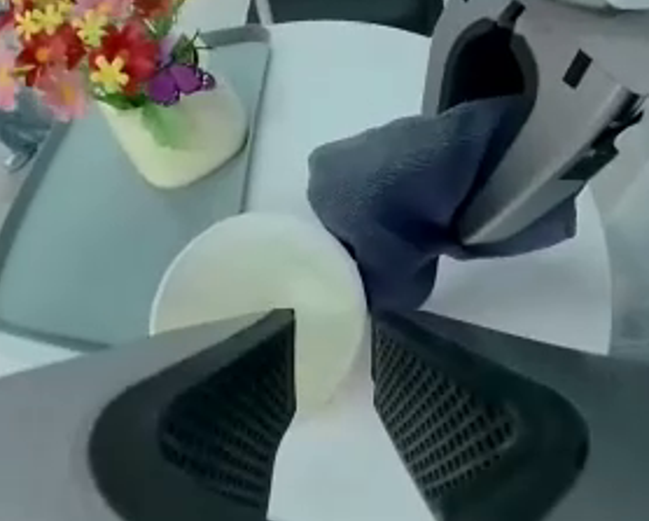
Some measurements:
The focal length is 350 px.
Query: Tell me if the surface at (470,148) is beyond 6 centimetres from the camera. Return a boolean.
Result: True
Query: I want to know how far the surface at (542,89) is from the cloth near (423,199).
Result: About 5.6 centimetres
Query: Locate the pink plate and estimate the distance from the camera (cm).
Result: Not in view
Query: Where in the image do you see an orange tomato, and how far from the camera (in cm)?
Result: No orange tomato in this image
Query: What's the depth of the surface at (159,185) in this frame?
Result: About 25.0 centimetres
